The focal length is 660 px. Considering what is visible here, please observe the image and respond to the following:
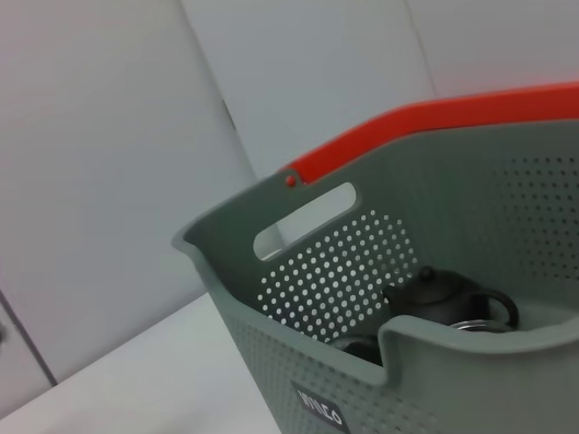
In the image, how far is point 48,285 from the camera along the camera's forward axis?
85.5cm

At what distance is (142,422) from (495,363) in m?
0.522

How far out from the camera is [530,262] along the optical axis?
57.0 centimetres

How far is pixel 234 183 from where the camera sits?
955mm

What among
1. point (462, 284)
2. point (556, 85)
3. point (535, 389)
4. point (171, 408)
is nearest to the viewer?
point (535, 389)

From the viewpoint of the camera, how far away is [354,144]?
23.67 inches

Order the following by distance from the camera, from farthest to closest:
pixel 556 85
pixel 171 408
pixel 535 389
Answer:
pixel 171 408 → pixel 556 85 → pixel 535 389

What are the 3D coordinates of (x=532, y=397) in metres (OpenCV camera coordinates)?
(0.086, 0.064, 0.238)

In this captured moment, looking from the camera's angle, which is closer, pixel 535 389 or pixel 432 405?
pixel 535 389

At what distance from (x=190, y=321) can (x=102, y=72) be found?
1.121 ft

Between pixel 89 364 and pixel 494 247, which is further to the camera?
pixel 89 364

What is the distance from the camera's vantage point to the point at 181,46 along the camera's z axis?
89.0 cm

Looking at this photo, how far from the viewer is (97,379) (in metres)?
0.813

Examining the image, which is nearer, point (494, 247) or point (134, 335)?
point (494, 247)

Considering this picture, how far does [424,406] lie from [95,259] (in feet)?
2.184

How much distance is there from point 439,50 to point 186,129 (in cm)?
43.4

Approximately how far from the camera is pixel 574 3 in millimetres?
452

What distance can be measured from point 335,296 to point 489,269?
142mm

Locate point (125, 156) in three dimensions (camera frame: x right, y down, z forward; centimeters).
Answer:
(-21.8, -8.0, 87.6)

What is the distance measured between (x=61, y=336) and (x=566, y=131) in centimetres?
66.8

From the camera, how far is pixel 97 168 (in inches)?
33.92

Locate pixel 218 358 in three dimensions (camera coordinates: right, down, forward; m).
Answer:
(-0.080, 0.159, 0.742)

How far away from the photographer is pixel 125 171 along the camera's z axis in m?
0.879
